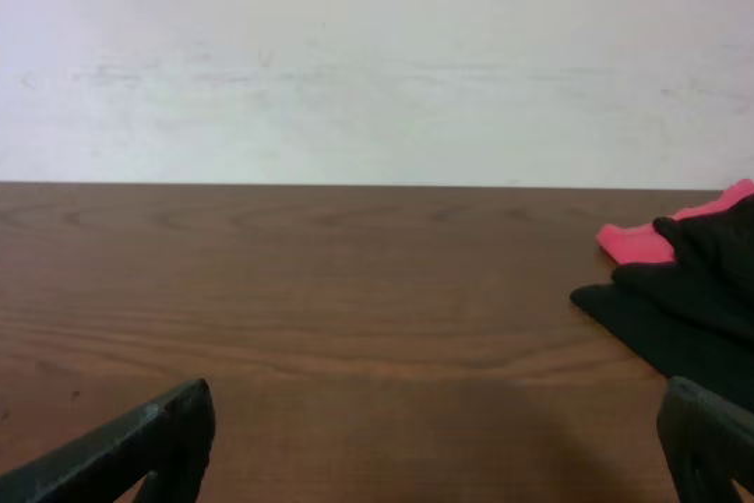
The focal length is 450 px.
Which side edge of the frame is the black garment near (751,319) closest to: left or right? Answer in JSON. -> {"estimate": "right"}
If something struck the cloth near (634,245) on its right as seen in the photo, would the cloth near (634,245) move toward the edge or the middle of the frame? Answer in JSON. -> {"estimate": "the middle"}
If someone accidentally deleted half the image and the part of the black garment near (751,319) vanished, which half went, left or right? Answer in JSON. -> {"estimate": "right"}
